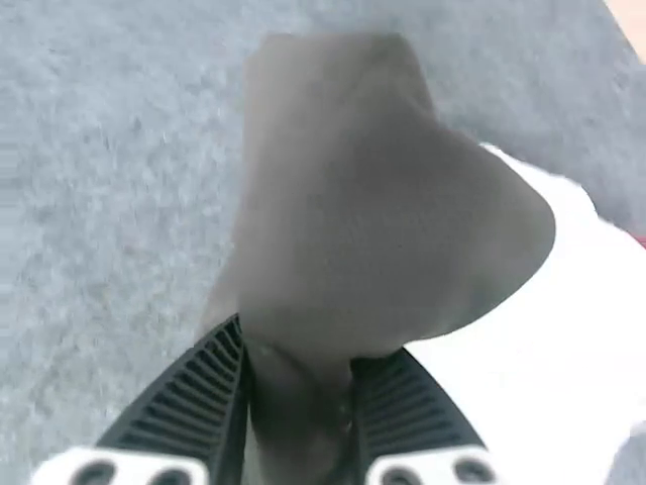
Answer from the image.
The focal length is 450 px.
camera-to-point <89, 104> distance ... 29 cm.
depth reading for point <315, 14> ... 30 cm.
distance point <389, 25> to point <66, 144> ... 22 cm.
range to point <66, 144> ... 28 cm.
